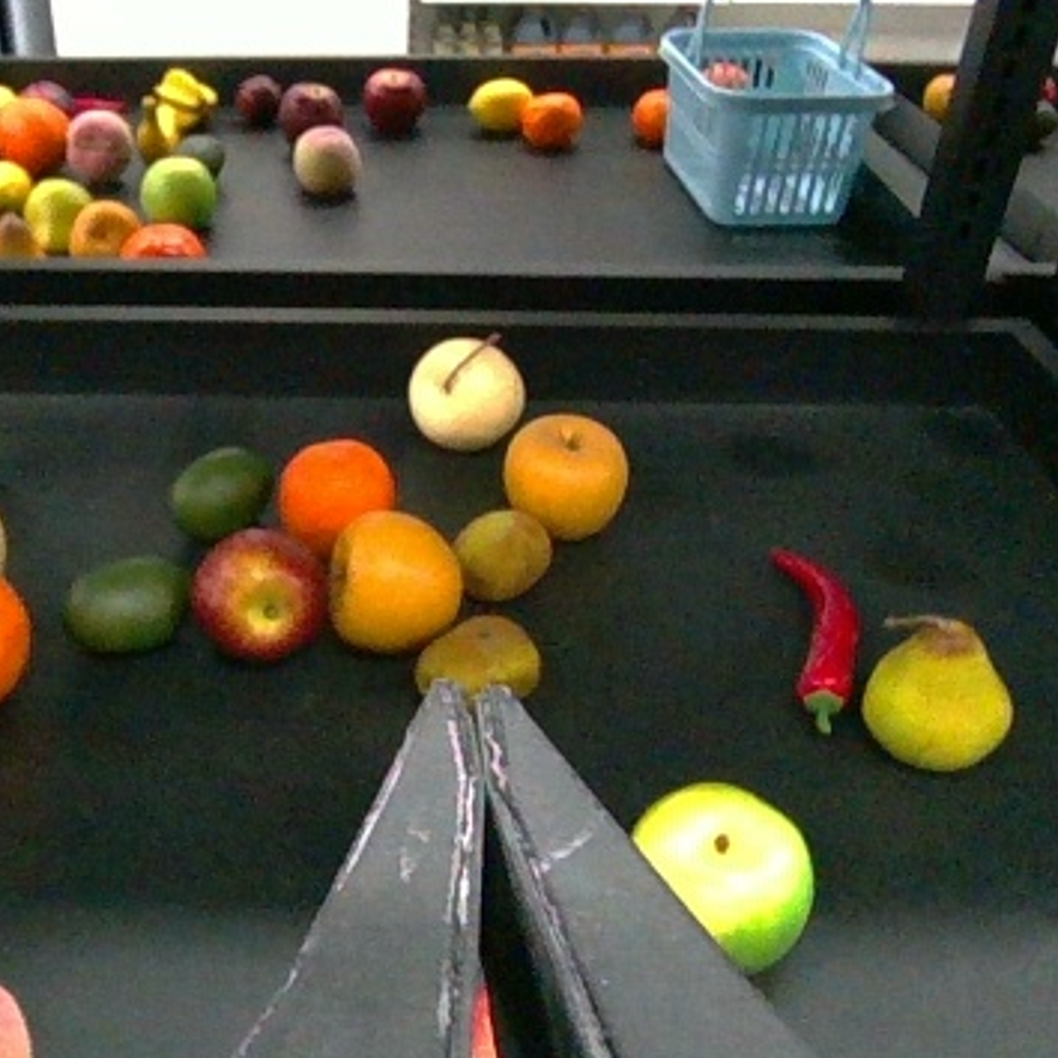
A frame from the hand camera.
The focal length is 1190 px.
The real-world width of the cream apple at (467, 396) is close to 0.09 metres.
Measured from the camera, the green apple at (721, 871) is 0.52 metres away.
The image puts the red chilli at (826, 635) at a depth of 0.71 metres.
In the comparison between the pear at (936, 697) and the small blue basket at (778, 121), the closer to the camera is the pear.
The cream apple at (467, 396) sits 0.90 metres from the camera.
